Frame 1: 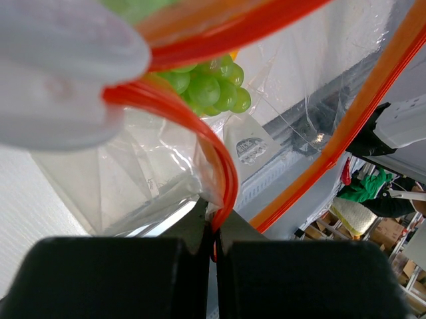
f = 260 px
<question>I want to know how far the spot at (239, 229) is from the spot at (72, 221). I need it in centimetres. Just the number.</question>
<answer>21.2</answer>
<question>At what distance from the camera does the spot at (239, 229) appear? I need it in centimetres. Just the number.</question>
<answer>8.9</answer>
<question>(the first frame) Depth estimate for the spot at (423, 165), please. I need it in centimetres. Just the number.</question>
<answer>71.7</answer>
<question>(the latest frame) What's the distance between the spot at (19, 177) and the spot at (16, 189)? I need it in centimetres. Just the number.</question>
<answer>1.0</answer>
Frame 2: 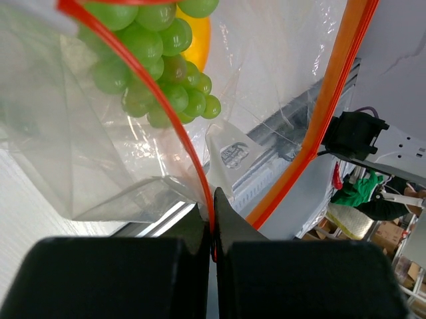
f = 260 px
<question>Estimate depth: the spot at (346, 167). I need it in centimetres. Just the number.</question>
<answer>107.0</answer>
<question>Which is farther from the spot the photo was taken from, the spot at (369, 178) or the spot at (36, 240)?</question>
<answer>spot at (369, 178)</answer>
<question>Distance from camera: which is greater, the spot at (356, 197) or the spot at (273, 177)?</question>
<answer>spot at (356, 197)</answer>
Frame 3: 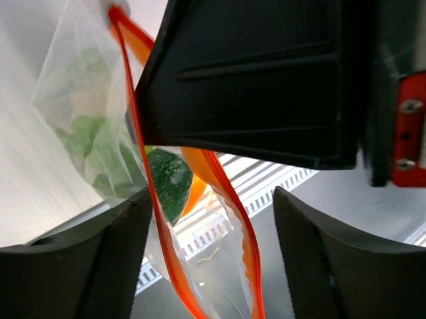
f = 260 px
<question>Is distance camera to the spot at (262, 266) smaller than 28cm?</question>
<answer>no</answer>
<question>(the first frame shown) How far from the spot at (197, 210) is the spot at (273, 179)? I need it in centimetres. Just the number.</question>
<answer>43.7</answer>
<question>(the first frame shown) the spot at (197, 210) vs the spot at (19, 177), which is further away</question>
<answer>spot at (19, 177)</answer>
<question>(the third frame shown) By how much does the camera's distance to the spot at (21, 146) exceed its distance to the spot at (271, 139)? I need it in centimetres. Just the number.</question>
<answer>20.1</answer>
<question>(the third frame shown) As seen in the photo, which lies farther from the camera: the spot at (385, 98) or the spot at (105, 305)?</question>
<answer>spot at (105, 305)</answer>
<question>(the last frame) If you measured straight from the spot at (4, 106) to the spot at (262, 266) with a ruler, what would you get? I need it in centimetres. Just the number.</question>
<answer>46.4</answer>
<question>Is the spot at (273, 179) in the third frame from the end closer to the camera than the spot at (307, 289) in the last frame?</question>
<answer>no</answer>
